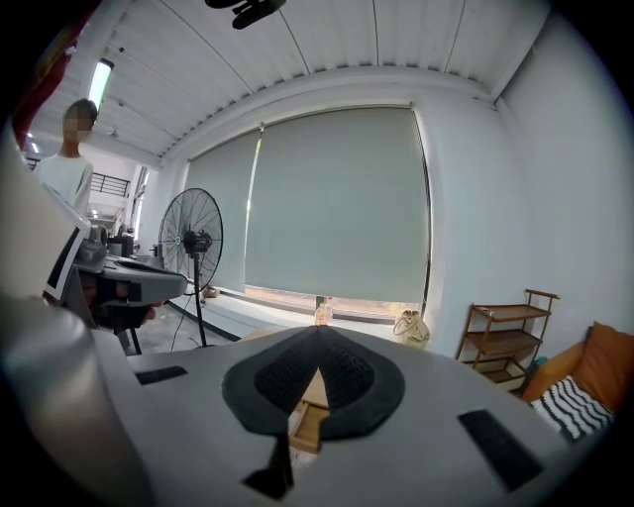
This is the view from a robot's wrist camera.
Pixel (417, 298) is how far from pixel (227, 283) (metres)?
1.988 m.

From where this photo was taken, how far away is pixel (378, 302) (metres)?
1.182 m.

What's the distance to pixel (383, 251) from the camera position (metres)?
1.156 m.

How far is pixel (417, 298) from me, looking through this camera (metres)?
1.078 m.

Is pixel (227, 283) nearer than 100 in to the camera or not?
Yes.

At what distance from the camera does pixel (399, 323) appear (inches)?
40.3 in.

